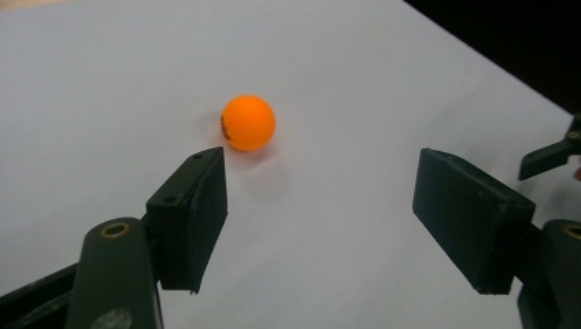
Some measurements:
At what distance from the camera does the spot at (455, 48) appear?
approx. 42.1 centimeters
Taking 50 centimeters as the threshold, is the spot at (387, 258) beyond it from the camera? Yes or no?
no
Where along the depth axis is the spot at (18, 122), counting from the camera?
approx. 19.5 centimeters
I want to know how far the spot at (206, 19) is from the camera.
approx. 31.1 centimeters
